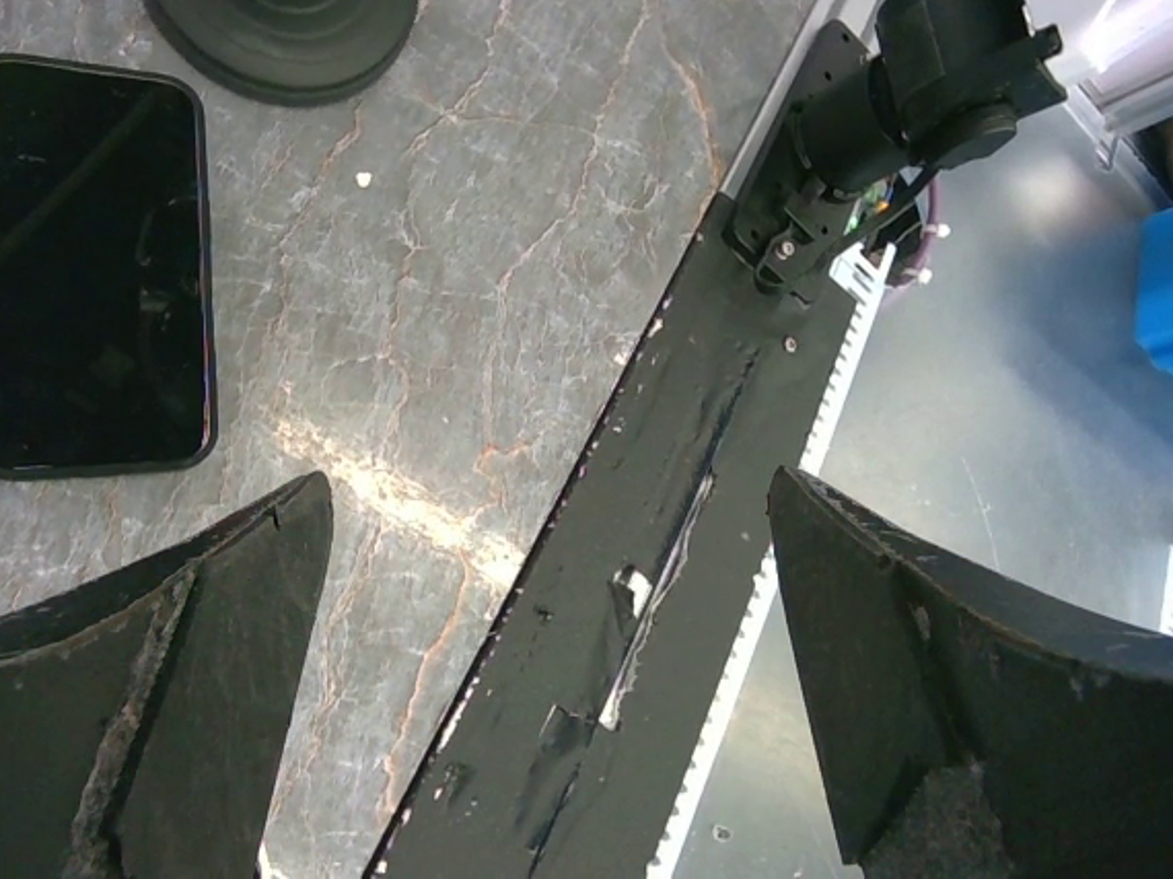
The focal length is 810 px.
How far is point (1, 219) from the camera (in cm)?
27.1
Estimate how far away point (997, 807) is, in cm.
7.3
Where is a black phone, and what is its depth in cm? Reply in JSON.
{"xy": [87, 188], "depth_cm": 28.6}
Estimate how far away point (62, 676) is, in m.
0.070
